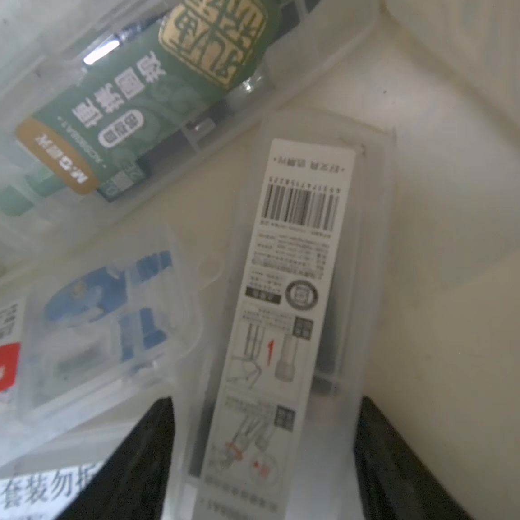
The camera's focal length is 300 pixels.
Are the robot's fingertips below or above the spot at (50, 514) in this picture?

The robot's fingertips appear above the spot at (50, 514) in the picture.

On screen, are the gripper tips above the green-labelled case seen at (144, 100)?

No.

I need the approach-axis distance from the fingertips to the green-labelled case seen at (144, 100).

Roughly 45 mm.

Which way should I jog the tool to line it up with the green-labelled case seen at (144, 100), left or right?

For the green-labelled case seen at (144, 100), it's left.

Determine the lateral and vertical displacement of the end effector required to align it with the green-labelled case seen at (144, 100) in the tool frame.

You'd move 37 mm left and 82 mm up.

